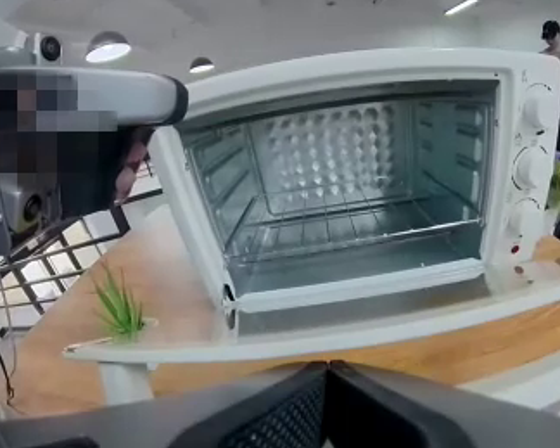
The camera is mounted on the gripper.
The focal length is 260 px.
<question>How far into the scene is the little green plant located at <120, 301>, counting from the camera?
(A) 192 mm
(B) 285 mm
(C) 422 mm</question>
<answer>(B)</answer>
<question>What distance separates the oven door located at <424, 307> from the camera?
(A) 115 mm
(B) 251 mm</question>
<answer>(B)</answer>
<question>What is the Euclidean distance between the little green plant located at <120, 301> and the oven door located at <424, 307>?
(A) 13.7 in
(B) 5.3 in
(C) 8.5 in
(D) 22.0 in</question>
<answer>(A)</answer>
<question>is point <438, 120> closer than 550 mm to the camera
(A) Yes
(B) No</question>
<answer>(A)</answer>
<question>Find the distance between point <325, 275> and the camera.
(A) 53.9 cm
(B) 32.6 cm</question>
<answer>(B)</answer>
